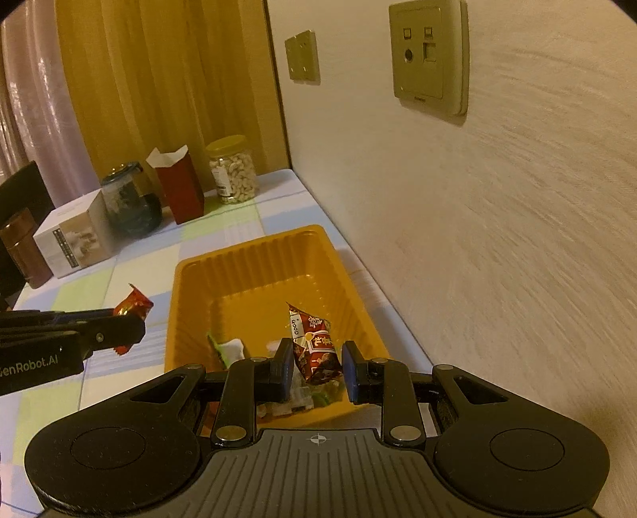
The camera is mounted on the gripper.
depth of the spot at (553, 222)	123 mm.
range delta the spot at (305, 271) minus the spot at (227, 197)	-202 mm.
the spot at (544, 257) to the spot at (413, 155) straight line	146 mm.
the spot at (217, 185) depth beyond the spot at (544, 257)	492 mm.
